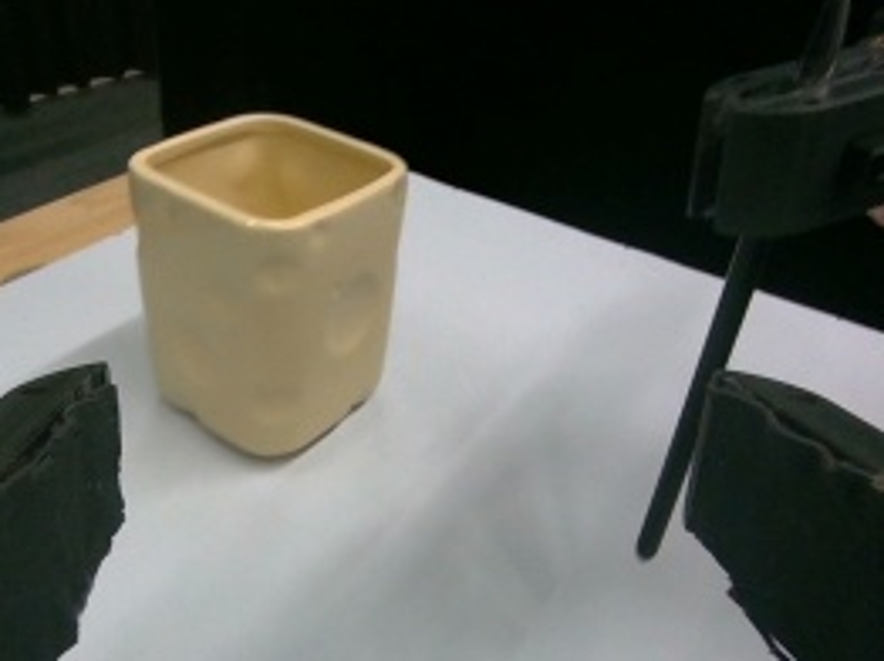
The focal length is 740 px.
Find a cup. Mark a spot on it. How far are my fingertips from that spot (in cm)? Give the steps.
Where the fingertips would meet: at (400, 433), depth ≈ 11.4 cm
Cup: at (271, 197), depth ≈ 32.2 cm
Ahead = object depth − fingertip depth = 32.2 − 11.4 = 20.8 cm
Right of the fingertips ≈ -3.9 cm
Down from the fingertips ≈ -9.0 cm
Straight-line distance = √(ahead² + right² + down²) = √(20.8² + (-3.9)² + (-9.0)²) = 23.0 cm
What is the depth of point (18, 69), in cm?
209.8
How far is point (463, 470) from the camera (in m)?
0.308
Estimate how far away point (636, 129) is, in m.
0.767
